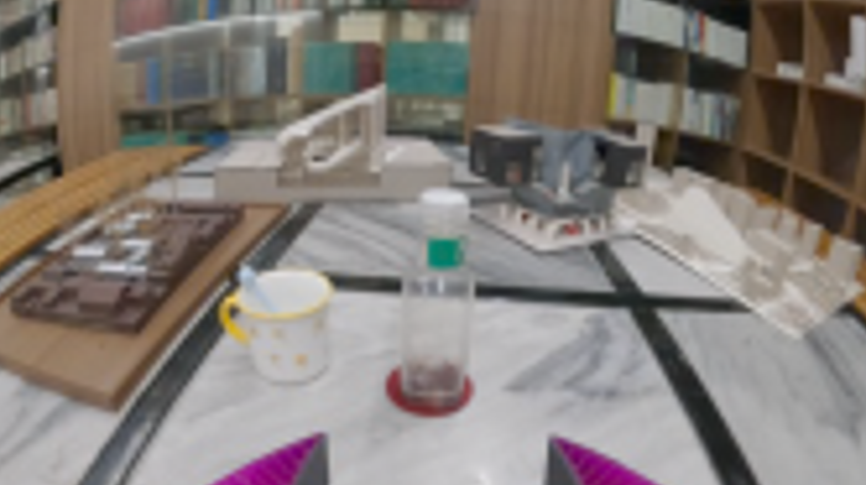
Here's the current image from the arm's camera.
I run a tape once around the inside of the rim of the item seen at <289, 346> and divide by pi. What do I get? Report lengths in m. 0.089
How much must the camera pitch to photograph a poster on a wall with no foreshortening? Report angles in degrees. 23
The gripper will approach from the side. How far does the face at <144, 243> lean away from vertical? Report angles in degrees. 86
